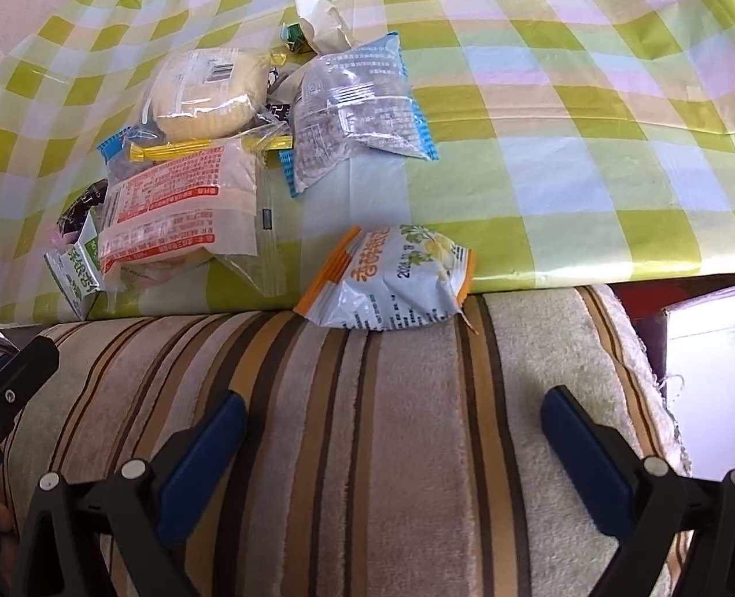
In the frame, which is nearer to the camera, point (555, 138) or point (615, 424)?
point (615, 424)

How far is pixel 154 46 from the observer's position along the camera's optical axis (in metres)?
0.345

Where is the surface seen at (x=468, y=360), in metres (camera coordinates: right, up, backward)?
(0.035, -0.022, -0.120)

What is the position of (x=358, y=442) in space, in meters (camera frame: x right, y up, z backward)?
(-0.003, -0.043, -0.101)

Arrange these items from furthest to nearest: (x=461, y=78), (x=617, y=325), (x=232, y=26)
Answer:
(x=232, y=26) → (x=461, y=78) → (x=617, y=325)

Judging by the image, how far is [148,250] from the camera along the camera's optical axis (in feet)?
0.461

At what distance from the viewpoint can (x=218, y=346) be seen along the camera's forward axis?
142 mm

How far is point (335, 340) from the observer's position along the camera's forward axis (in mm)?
136

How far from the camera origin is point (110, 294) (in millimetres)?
181

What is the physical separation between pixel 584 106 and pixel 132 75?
524mm

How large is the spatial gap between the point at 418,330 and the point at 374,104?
0.373ft

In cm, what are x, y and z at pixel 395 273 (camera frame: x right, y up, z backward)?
(0.9, 0.9, -12.2)

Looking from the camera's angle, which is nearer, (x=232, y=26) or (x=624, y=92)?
(x=624, y=92)

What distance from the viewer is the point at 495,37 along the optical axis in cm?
22.5

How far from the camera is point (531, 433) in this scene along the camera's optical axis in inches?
3.80

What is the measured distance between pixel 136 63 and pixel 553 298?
0.564 m

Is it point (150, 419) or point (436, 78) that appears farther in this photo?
point (436, 78)

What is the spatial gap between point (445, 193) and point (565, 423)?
0.131 metres

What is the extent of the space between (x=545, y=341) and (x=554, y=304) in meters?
0.029

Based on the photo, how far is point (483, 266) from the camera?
16.0cm

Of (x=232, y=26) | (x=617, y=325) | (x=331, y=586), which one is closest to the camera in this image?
(x=331, y=586)

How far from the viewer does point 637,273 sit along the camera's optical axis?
0.147m

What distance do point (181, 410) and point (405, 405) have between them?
8.2cm
